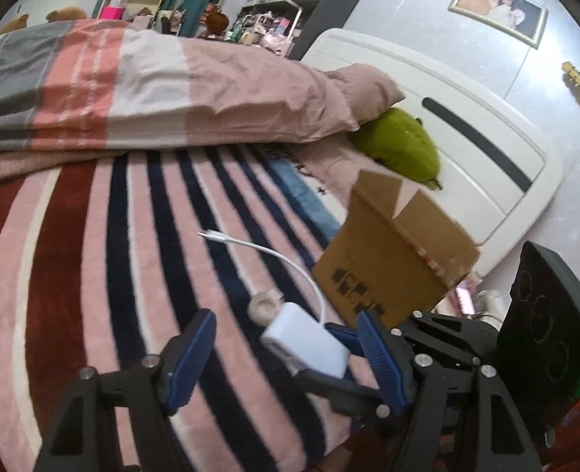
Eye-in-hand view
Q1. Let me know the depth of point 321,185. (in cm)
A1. 62.3 centimeters

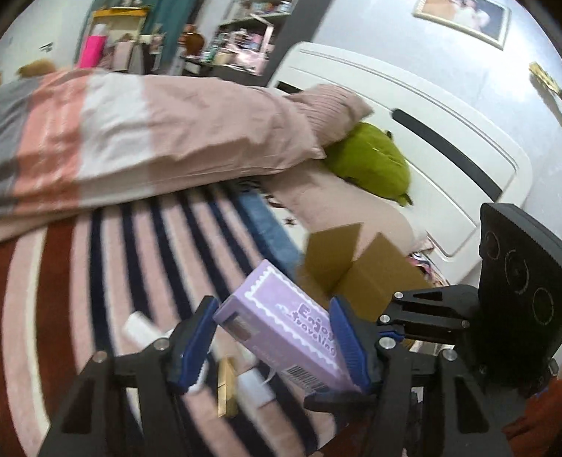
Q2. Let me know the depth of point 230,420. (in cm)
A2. 20.5 centimeters

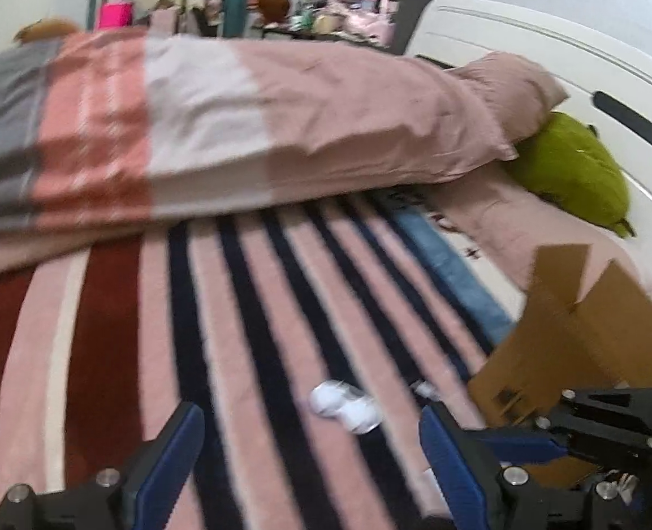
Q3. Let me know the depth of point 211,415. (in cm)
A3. 25.2 centimeters

